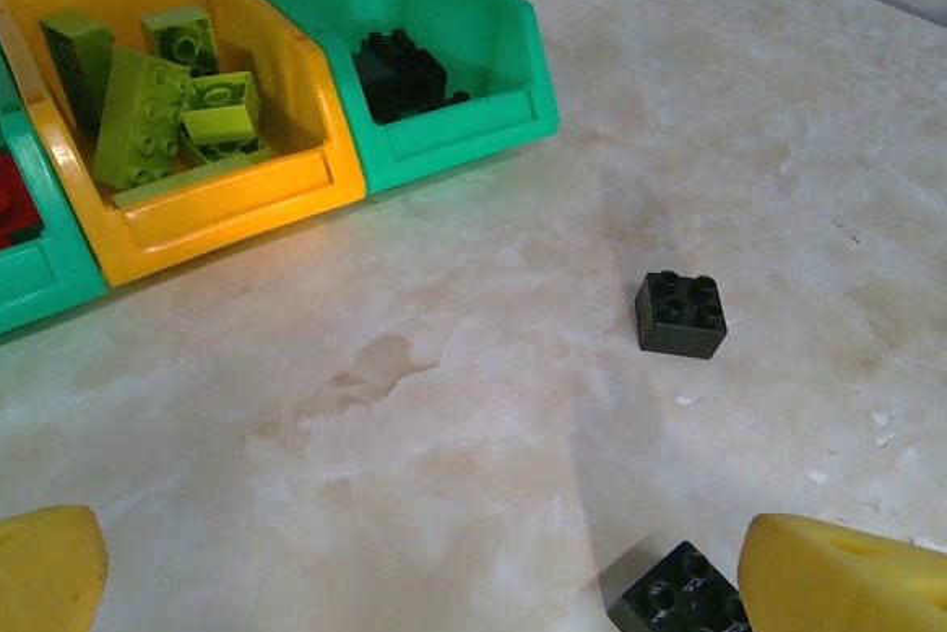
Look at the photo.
The orange-yellow container near (x=216, y=210) sits 0.273 meters from the camera.
The black lego near (x=683, y=611) sits 0.192 meters from the camera.
The left/right displacement of the orange-yellow container near (x=216, y=210) relative to the tool tip is 0.088 meters left.
